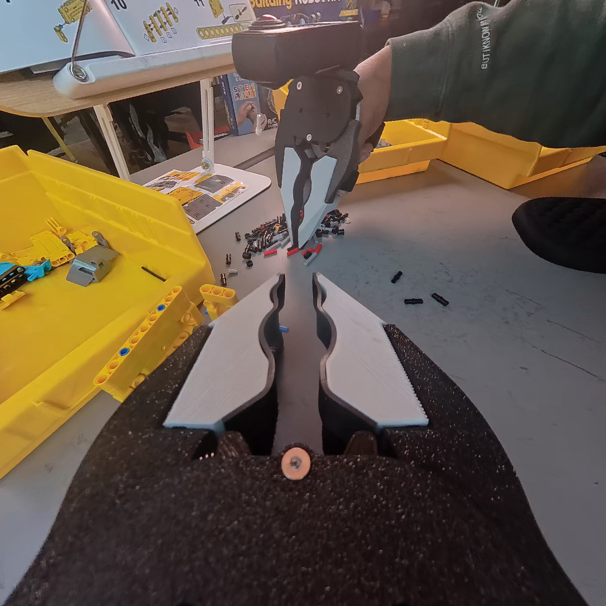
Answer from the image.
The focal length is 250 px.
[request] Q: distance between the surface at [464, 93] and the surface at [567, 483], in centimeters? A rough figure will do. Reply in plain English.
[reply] The surface at [464, 93] and the surface at [567, 483] sit about 33 cm from each other.
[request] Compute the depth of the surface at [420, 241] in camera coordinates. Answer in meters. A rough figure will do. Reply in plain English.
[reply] Measured from the camera, the surface at [420, 241] is 0.31 m away.
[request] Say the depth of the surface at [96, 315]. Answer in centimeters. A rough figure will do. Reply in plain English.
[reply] The surface at [96, 315] lies at roughly 25 cm from the camera.
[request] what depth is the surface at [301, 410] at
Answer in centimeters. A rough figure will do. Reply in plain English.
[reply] Relative to the camera, the surface at [301, 410] sits at a depth of 19 cm.
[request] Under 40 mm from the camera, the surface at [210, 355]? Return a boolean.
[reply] false
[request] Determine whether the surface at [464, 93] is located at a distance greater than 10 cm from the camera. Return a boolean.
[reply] true
